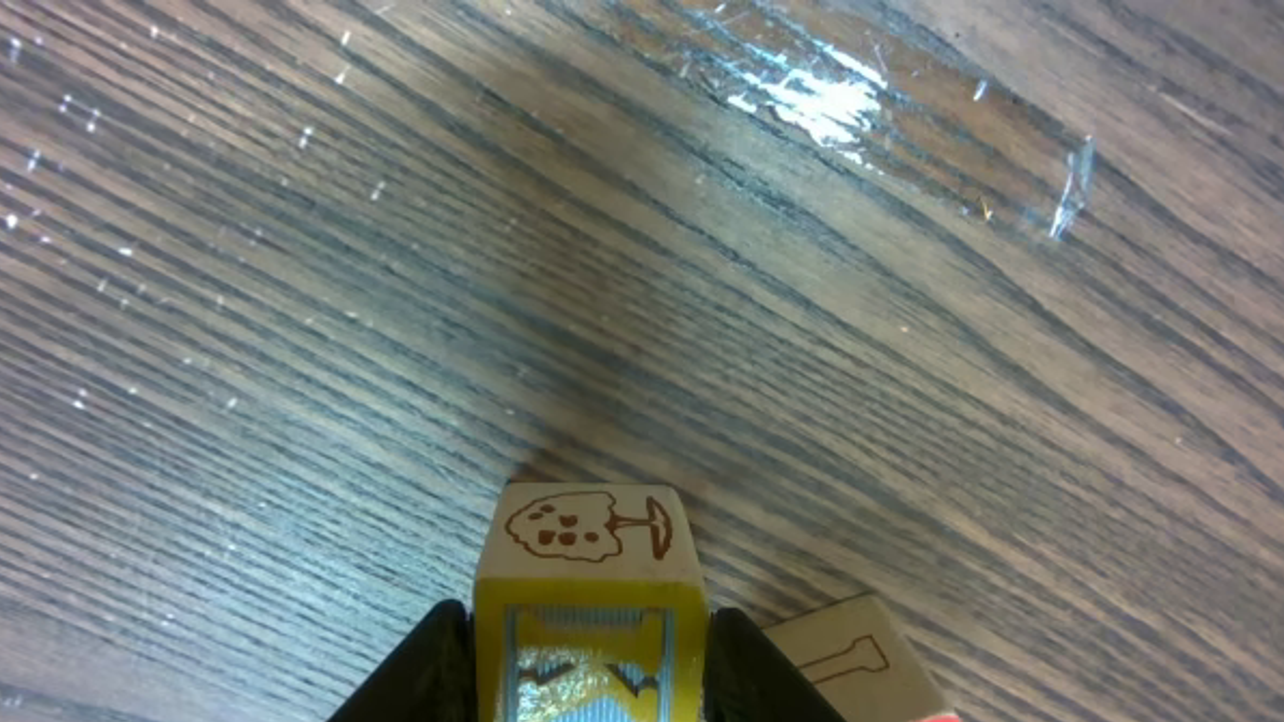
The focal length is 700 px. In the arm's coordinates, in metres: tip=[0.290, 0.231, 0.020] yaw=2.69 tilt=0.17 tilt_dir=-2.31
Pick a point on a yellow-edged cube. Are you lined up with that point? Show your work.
Yellow-edged cube: pixel (593, 613)
Where the gripper would land: (606, 641)
Gap right in the picture ≈ -0.002 m
Gap up in the picture ≈ 0.007 m
Picture right, in the arm's axes = (cos(yaw), sin(yaw)) = (cos(2.69), sin(2.69)) = (-0.900, 0.436)
Picture up, in the arm's axes = (-sin(yaw), cos(yaw)) = (-0.436, -0.900)
Move = gap right × picture right + gap up × picture up = -0.002 × (-0.900, 0.436) + 0.007 × (-0.436, -0.900) = (-0.001, -0.007) m
New position = tip + move = (0.290, 0.231) + (-0.001, -0.007) = (0.289, 0.224) m
Length of the move = √((-0.001)² + (-0.007)²) = 0.007 m
Lined up (within 0.02 m)? 0.007 < 0.02, so yes
